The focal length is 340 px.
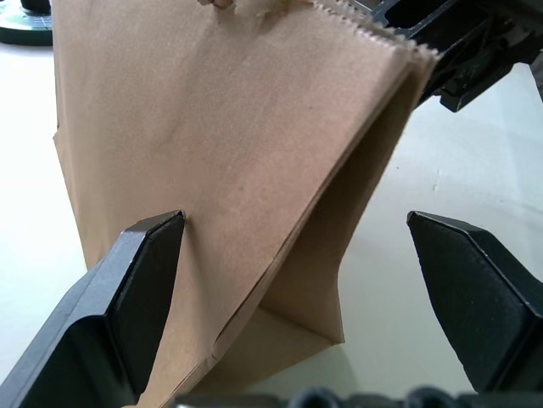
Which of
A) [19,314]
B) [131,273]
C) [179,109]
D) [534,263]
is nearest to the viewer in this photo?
[131,273]

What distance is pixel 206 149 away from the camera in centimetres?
9.4

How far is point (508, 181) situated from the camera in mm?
275

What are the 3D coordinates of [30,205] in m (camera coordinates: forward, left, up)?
(0.182, 0.131, 0.002)

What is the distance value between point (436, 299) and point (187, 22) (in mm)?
104

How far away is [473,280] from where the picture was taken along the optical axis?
73mm

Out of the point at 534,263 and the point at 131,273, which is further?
the point at 534,263

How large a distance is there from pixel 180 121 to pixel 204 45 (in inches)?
0.88

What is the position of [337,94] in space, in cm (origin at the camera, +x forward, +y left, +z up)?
(6.5, -1.3, 2.2)

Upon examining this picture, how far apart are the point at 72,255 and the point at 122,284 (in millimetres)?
119

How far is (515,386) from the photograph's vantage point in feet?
0.207

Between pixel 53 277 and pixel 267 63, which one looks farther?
pixel 53 277

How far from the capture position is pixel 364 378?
0.481 ft

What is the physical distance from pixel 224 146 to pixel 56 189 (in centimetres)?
15.2

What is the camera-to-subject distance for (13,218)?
0.174 metres

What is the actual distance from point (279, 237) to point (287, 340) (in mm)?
92

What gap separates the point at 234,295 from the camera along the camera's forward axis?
0.084 metres

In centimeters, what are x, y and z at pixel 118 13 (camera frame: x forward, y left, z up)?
(11.5, 5.3, 6.9)

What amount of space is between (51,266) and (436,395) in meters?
0.166

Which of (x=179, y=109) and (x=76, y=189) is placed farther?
(x=76, y=189)

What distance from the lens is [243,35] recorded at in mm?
83

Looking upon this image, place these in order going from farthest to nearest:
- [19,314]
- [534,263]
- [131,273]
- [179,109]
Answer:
[534,263]
[19,314]
[179,109]
[131,273]

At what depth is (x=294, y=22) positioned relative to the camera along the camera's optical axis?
0.073 metres
